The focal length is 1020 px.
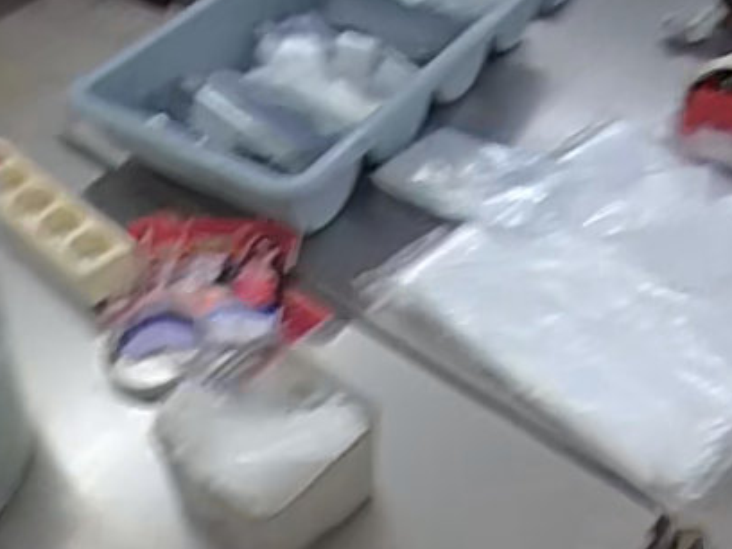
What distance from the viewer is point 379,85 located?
1.02 metres

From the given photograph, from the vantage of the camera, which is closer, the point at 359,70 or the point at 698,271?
the point at 698,271

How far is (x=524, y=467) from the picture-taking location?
2.393ft

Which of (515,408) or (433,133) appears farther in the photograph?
(433,133)

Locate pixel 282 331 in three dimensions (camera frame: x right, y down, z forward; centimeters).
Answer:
(-6.7, 4.5, 81.6)

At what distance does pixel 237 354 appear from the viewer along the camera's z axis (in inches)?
31.67

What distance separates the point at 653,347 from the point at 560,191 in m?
0.18

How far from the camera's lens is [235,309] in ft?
2.75

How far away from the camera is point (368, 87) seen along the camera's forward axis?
1015mm

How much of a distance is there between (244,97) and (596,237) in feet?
1.17

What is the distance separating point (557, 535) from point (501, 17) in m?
0.56

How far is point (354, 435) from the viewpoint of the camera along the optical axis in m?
0.67

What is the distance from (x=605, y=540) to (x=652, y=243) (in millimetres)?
287

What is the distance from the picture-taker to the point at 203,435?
0.66 metres

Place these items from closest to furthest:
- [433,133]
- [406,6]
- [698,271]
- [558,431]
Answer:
[558,431] → [698,271] → [433,133] → [406,6]

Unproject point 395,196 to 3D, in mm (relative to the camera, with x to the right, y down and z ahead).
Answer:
(27, -71, 921)

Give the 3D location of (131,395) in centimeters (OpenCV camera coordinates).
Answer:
(-18.2, 9.4, 79.0)

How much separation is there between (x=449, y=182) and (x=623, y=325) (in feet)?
0.70

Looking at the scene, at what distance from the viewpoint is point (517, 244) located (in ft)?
2.86

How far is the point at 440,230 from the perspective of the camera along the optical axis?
890 millimetres

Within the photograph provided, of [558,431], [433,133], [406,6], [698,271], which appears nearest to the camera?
[558,431]

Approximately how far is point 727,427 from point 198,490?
1.275ft
